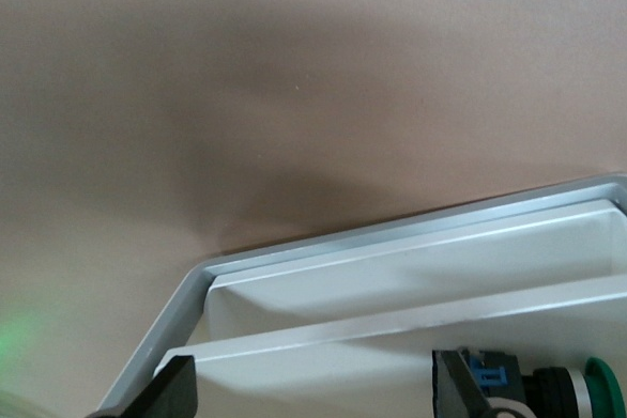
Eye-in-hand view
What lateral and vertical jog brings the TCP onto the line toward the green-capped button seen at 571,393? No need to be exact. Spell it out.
right ten centimetres, then down one centimetre
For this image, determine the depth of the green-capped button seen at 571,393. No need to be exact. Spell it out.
seventeen centimetres
